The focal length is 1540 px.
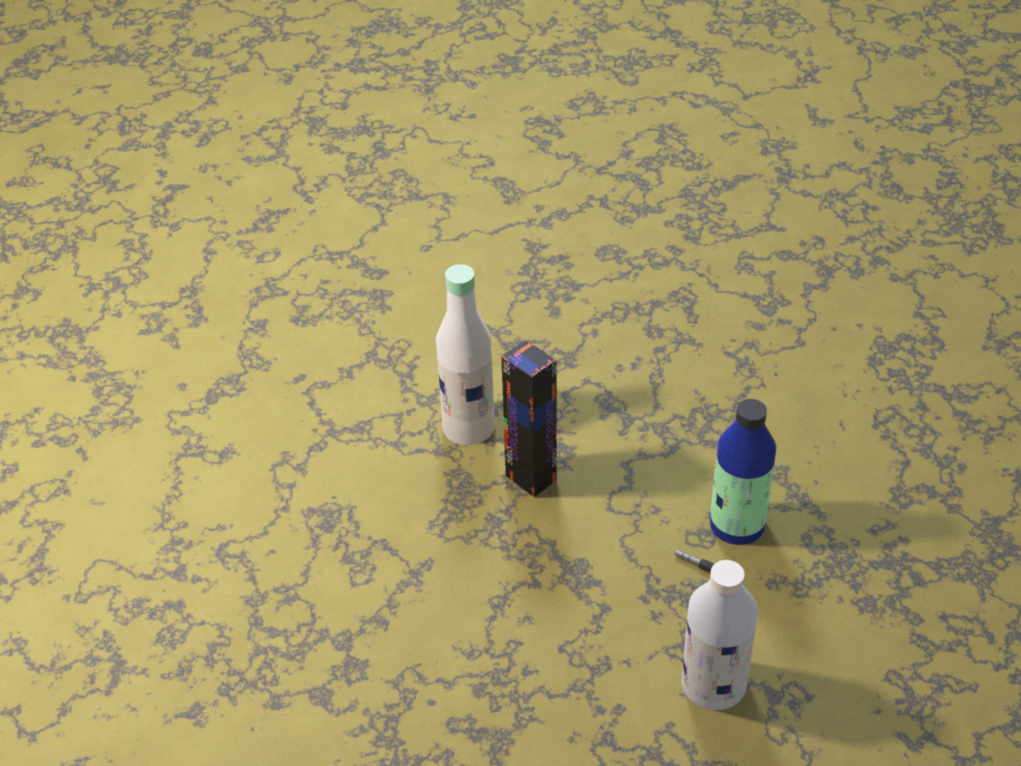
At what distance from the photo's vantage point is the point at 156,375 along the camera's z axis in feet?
6.07

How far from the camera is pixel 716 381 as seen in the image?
1.82 metres

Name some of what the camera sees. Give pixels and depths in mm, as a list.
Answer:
- bottle (743, 476): 1569 mm

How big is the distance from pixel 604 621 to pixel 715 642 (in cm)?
18.0

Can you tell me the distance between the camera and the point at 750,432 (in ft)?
5.07

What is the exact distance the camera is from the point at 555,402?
162.6 centimetres

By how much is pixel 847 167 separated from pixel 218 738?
1161 millimetres

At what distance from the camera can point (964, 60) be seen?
2292mm

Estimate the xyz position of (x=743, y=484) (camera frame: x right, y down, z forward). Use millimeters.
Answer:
(238, 104, 1578)

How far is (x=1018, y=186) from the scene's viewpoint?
2073mm

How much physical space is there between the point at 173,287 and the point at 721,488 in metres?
0.78

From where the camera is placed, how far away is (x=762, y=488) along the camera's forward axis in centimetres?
158.8

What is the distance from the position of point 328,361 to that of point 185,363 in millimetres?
173

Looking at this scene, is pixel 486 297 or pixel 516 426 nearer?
pixel 516 426

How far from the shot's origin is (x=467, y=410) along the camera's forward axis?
1718 mm

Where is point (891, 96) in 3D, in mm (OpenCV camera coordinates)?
(550, -414, 2229)

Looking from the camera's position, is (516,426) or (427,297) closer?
(516,426)

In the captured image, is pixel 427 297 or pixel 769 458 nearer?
pixel 769 458
